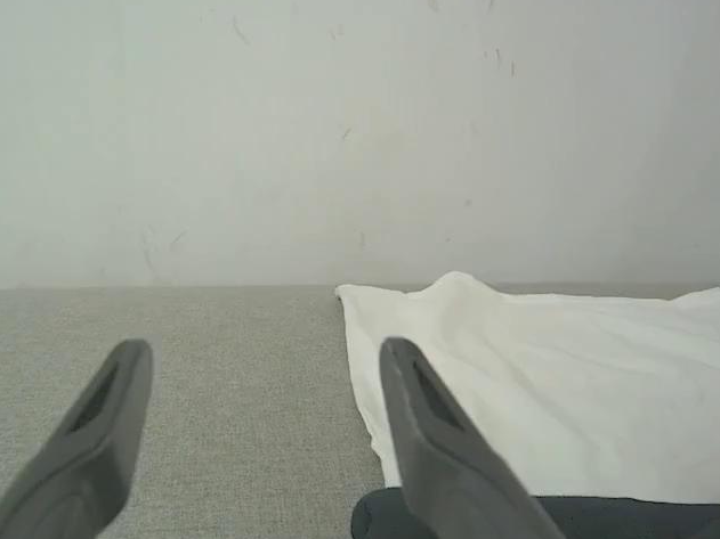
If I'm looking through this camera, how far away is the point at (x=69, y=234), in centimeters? 64.2 cm
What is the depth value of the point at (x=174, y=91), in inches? 23.4 in
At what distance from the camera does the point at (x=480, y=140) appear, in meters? 0.676 m
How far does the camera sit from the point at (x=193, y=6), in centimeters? 56.3 cm
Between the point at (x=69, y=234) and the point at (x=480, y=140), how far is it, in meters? 0.501 m
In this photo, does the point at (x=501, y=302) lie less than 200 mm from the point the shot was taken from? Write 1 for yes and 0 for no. 0
